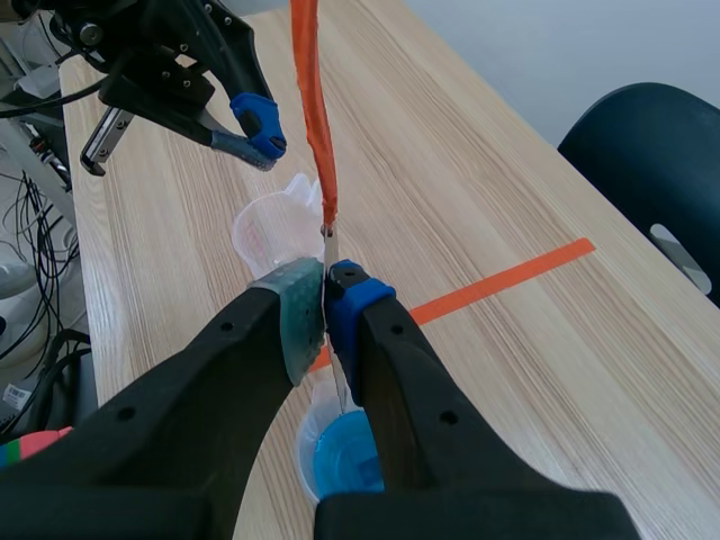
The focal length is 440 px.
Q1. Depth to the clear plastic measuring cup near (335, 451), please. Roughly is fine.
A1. Approximately 36 centimeters

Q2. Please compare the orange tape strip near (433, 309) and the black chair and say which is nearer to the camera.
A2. The orange tape strip

